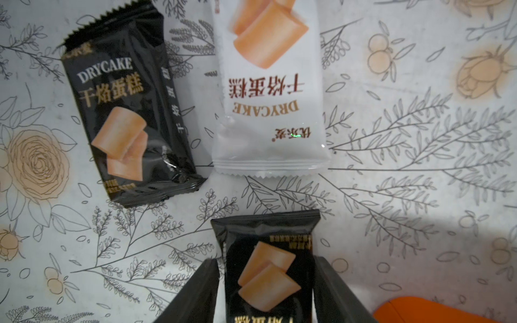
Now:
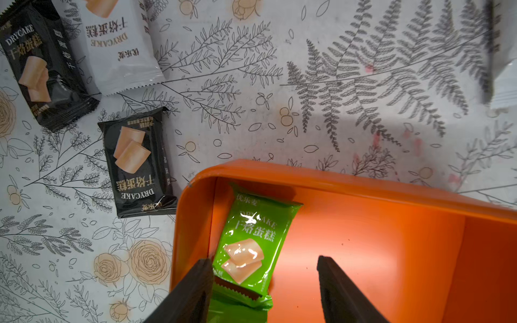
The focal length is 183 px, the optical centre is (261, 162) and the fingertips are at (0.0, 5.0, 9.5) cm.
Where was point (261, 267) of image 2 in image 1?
out of view
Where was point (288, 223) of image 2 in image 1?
out of view
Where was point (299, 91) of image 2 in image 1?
out of view
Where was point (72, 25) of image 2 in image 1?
[180, 56]
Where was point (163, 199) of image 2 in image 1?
out of view
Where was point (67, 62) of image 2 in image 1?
[176, 123]
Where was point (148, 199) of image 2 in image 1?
out of view
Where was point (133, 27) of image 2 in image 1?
[314, 94]
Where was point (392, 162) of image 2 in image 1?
out of view
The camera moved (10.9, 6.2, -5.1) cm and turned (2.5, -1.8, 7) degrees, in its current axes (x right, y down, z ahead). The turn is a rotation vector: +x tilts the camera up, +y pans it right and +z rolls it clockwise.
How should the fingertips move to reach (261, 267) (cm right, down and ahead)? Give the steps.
Same point in image 1: out of view, so can't triangulate
Depth ~ 12.9 cm
Right of the camera ~ 0.0 cm
Down from the camera ~ 6.9 cm
Offset = (right, down, depth) - fingertips = (0.0, 6.9, 12.9) - (0.0, 5.0, 9.5) = (0.0, 1.9, 3.4) cm
Is that point where the fingertips would close? no
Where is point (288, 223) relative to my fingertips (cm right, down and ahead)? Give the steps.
Same point in image 1: out of view, so can't triangulate
Depth ~ 12.8 cm
Right of the camera ~ 1.9 cm
Down from the camera ~ 4.0 cm
Offset = (right, down, depth) - fingertips = (1.9, 4.0, 12.8) - (0.0, 5.0, 9.5) = (1.9, -1.0, 3.3) cm
Is that point where the fingertips would close? no
